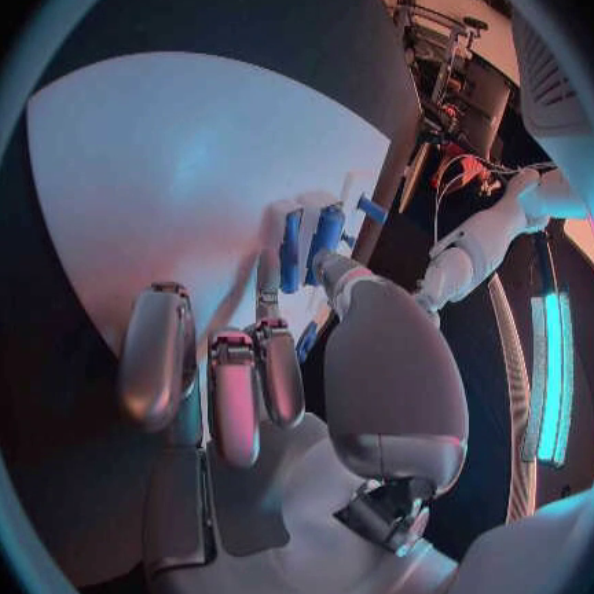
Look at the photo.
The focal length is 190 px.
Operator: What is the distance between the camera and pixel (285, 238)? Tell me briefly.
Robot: Somewhere near 125 millimetres.
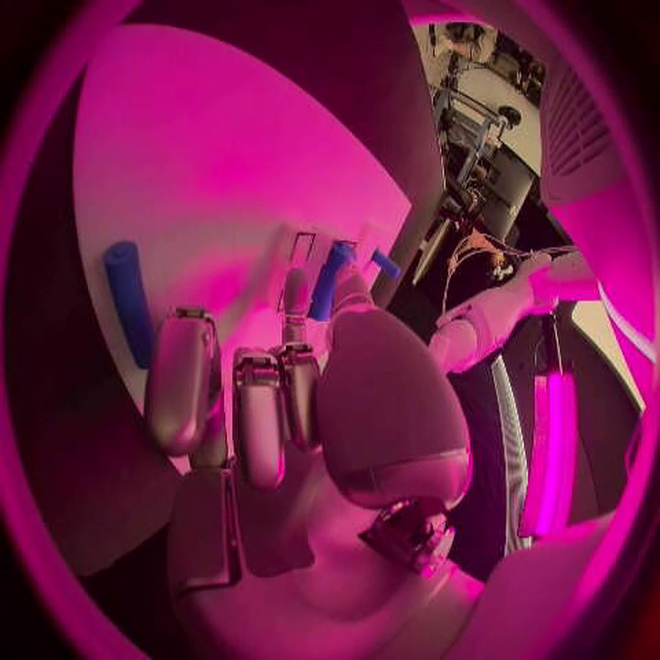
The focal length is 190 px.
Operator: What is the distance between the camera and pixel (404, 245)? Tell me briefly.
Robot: Somewhere near 413 millimetres.
